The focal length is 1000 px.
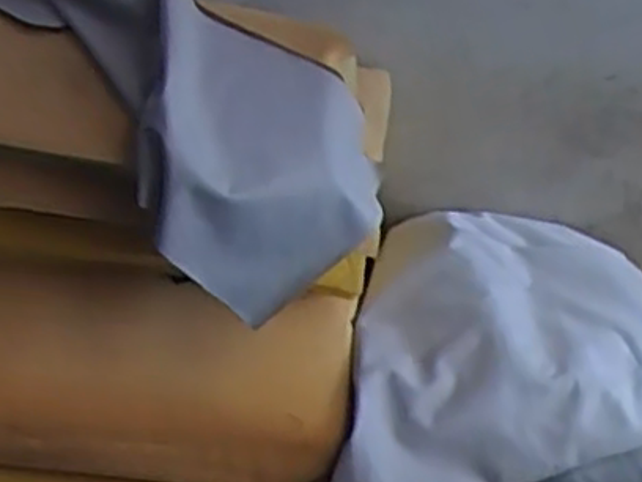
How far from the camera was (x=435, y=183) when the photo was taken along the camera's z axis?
119.0 cm

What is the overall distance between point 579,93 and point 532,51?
0.069 meters

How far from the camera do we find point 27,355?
1.035 m

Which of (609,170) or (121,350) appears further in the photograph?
(609,170)

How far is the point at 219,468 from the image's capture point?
1036 millimetres

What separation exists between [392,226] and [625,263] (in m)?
0.270

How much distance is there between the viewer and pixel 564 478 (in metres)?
1.030

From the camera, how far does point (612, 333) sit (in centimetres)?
111.1

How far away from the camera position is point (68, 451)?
1031mm

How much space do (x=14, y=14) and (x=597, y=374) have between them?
2.281 ft

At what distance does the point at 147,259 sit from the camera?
3.378 feet

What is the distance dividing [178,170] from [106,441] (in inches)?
12.81

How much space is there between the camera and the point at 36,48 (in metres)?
0.967

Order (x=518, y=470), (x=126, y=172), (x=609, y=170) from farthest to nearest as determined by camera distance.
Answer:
(x=609, y=170)
(x=518, y=470)
(x=126, y=172)

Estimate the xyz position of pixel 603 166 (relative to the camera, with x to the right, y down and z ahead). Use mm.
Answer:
(318, -85, 1152)

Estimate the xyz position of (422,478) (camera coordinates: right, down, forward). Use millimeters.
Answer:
(101, 237, 1019)

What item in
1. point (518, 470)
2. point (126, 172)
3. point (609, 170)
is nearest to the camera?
point (126, 172)

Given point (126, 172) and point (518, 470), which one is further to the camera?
point (518, 470)

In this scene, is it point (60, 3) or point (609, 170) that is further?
point (609, 170)

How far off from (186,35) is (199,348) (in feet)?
1.080

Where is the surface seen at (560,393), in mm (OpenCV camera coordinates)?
(241, 153, 1034)

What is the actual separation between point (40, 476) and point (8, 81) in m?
0.405

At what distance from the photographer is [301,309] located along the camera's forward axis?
107.1cm
